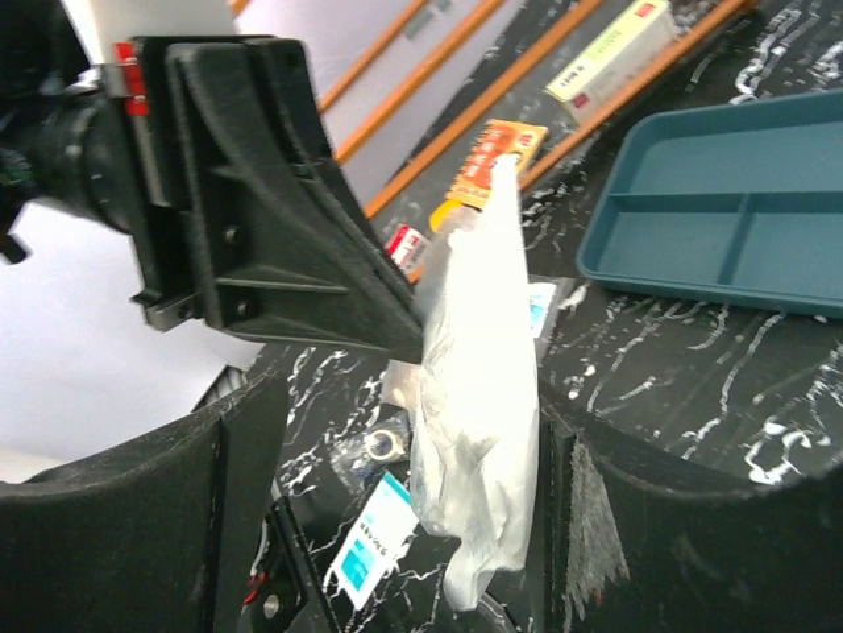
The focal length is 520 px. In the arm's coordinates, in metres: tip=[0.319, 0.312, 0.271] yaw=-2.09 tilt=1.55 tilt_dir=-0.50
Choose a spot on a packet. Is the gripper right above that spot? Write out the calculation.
Packet: at (481, 396)
Going straight down, the gripper lands at: (676, 546)
Error right in the picture ≈ 0.026 m, ignoring height (the point only appears left of the landing spot because of the viewpoint)
Error up in the picture ≈ -0.013 m, ignoring height (the point only appears above the landing spot because of the viewpoint)
Picture right, in the arm's axes = (cos(yaw), sin(yaw)) = (cos(-2.09), sin(-2.09)) = (-0.496, -0.868)
Picture up, in the arm's axes = (-sin(yaw), cos(yaw)) = (0.868, -0.496)
Move = error right × picture right + error up × picture up = 0.026 × (-0.496, -0.868) + (-0.013) × (0.868, -0.496) = (-0.024, -0.016) m
New position = tip + move = (0.319, 0.312) + (-0.024, -0.016) = (0.295, 0.296) m
Distance to move = √((-0.024)² + (-0.016)²) = 0.029 m
Lined up (within 0.02 m)? 0.029 ≥ 0.02, so no
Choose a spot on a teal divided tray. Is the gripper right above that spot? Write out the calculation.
Teal divided tray: at (711, 224)
Going straight down, the gripper lands at: (676, 546)
Error right in the picture ≈ 0.094 m
Error up in the picture ≈ 0.206 m
Picture right, in the arm's axes = (cos(yaw), sin(yaw)) = (cos(-2.09), sin(-2.09)) = (-0.496, -0.868)
Picture up, in the arm's axes = (-sin(yaw), cos(yaw)) = (0.868, -0.496)
Move = error right × picture right + error up × picture up = 0.094 × (-0.496, -0.868) + 0.206 × (0.868, -0.496) = (0.132, -0.184) m
New position = tip + move = (0.319, 0.312) + (0.132, -0.184) = (0.451, 0.128) m
Distance to move = √(0.132² + (-0.184)²) = 0.226 m
Lined up (within 0.02 m)? 0.226 ≥ 0.02, so no
